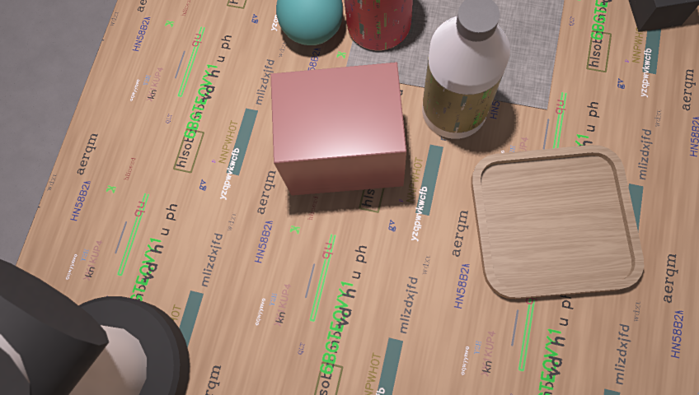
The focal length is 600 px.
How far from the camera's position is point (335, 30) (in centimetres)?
59.4

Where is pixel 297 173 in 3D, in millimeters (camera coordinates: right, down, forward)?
(-44, -21, 518)

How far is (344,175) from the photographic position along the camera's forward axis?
533 millimetres

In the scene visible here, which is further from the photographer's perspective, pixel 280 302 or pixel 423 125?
pixel 423 125

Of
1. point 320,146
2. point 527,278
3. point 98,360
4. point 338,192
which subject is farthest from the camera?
point 338,192

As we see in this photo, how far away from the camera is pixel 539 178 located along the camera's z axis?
22.36 inches

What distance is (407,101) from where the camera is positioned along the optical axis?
601 millimetres

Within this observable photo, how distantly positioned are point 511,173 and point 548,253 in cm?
8.2

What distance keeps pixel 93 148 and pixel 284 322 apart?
264 millimetres

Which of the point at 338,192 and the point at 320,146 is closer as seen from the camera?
the point at 320,146

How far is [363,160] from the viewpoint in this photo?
49.9cm

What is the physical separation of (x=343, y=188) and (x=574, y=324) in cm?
24.0

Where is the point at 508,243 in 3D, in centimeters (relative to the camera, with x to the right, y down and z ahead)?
(14.5, 4.2, 55.3)

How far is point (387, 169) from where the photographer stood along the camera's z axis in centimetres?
52.4

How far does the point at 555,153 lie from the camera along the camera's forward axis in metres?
0.565

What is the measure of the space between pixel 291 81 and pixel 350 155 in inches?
3.30

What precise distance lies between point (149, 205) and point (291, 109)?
7.40 inches

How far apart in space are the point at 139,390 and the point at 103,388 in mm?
71

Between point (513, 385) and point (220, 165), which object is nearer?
point (513, 385)

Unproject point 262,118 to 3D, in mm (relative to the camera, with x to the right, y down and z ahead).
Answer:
(-87, -80, 606)

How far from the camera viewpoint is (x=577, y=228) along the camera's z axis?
1.814ft

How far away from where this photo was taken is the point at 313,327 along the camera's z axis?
1.790 feet

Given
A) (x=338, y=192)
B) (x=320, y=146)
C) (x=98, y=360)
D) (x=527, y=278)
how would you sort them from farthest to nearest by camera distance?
(x=338, y=192) > (x=527, y=278) > (x=320, y=146) > (x=98, y=360)
